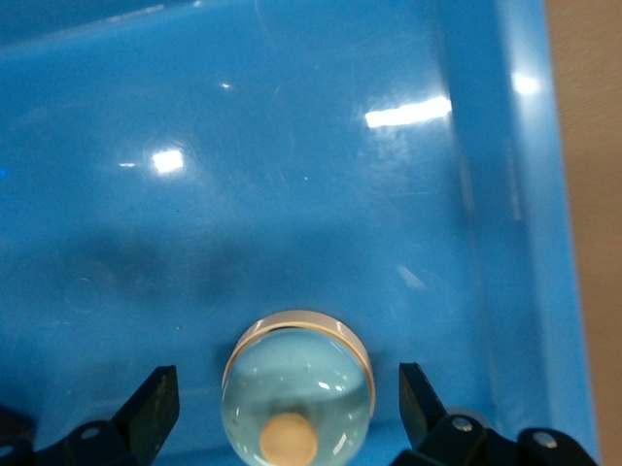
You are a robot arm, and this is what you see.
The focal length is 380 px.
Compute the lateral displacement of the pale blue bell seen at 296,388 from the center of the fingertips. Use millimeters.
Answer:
5 mm right
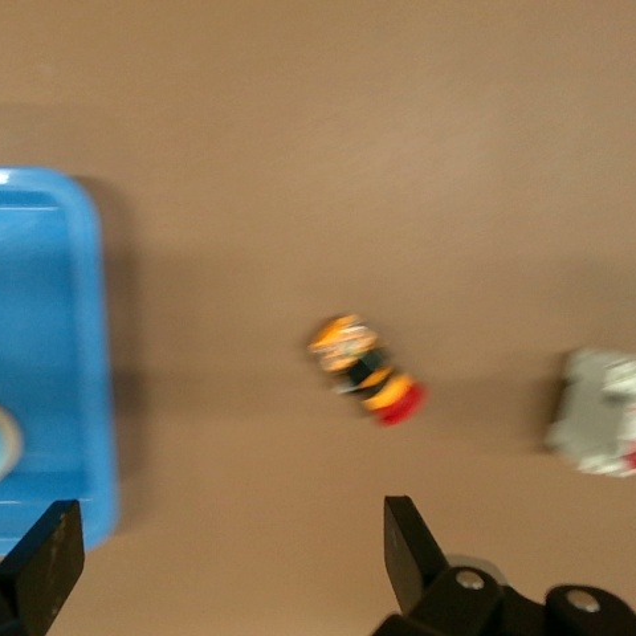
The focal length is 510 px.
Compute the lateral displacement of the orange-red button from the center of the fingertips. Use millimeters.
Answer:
78 mm right
